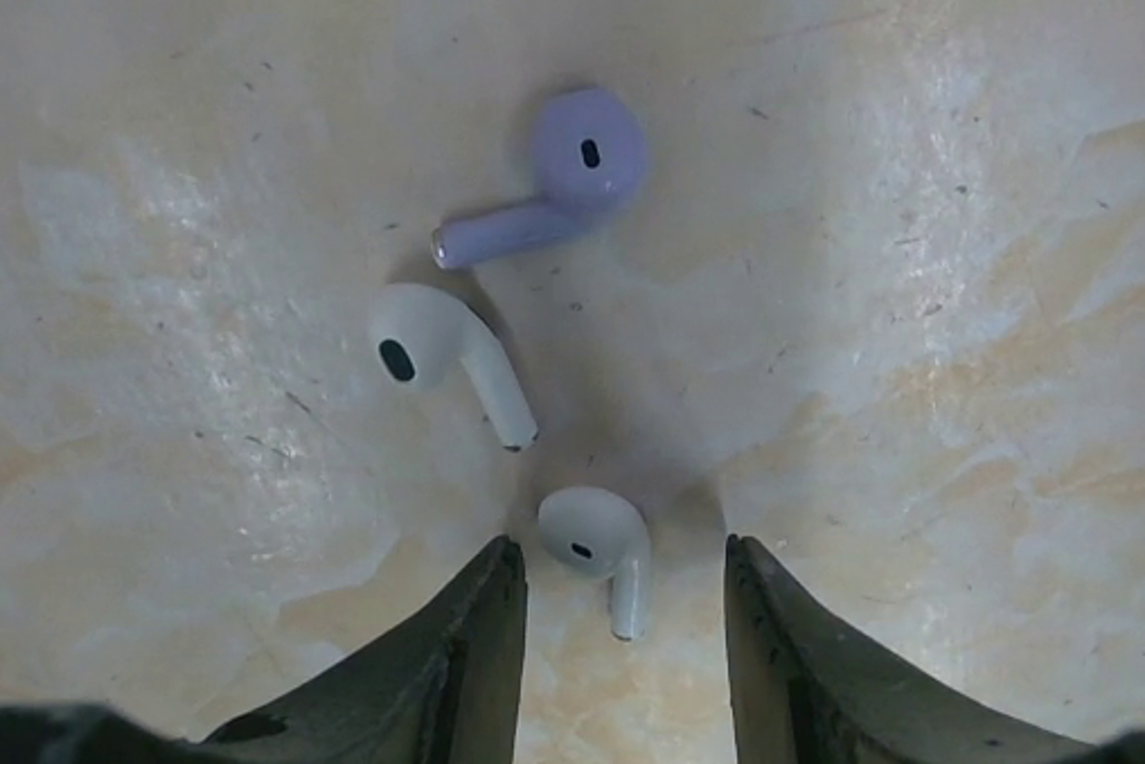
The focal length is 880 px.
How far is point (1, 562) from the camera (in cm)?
14.5
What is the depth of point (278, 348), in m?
0.132
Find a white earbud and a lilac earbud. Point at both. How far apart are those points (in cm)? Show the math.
White earbud: at (422, 327), depth ≈ 12.0 cm
Lilac earbud: at (589, 140), depth ≈ 11.2 cm
Offset in the image plane ≈ 3.2 cm
Depth offset = 12.0 − 11.2 = 0.8 cm
Distance = √(offset in the image plane² + depth offset²) = √(3.2² + 0.8²) = 3.3 cm
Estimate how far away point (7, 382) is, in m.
0.131
